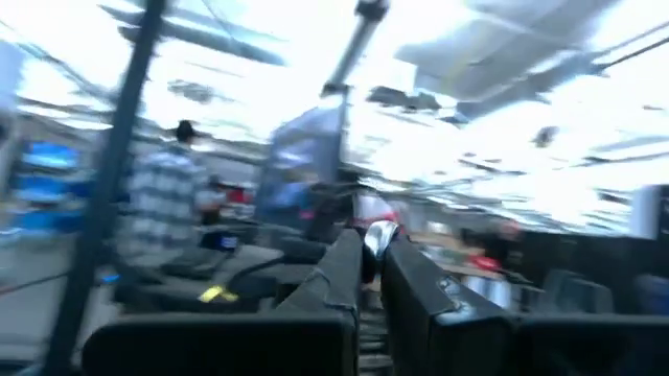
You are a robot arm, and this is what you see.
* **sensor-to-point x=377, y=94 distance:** 13 feet.
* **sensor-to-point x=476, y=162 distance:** 15 feet.
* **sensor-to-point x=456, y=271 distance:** 9 feet.
